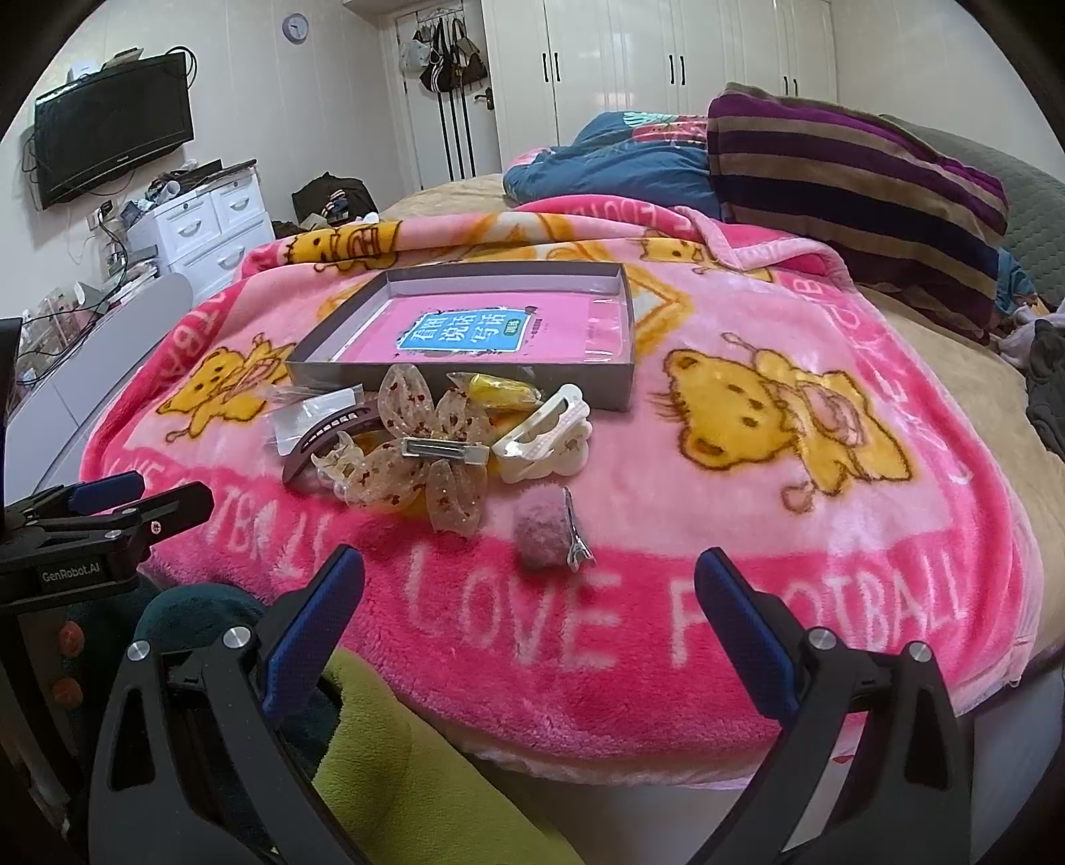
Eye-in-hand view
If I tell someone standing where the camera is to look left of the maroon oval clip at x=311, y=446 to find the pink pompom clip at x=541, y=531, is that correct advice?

no

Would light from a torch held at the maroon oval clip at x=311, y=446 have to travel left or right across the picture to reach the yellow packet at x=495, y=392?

right

